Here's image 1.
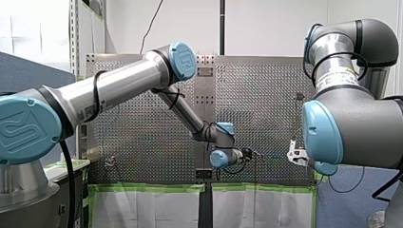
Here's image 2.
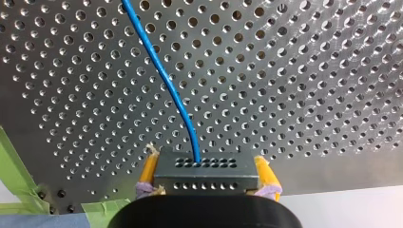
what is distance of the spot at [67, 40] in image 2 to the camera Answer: 27.4 cm
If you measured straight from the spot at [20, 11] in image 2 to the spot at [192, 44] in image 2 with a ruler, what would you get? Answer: 15.6 cm
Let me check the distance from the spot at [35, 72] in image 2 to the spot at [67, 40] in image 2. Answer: 5.1 cm
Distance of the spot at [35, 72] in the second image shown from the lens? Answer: 28.9 cm
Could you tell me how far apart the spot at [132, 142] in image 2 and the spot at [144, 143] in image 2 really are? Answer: 1.3 cm
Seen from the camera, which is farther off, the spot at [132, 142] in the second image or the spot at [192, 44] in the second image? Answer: the spot at [132, 142] in the second image
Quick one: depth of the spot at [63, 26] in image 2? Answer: 26.3 cm
